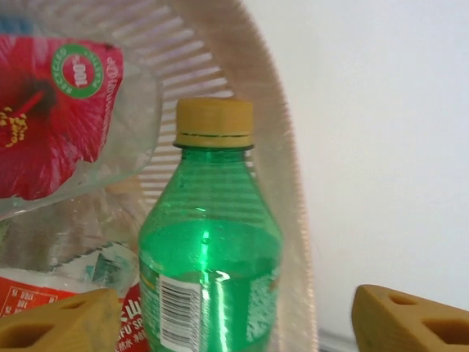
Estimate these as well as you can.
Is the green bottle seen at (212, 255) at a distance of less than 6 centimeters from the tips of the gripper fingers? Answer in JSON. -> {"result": true}
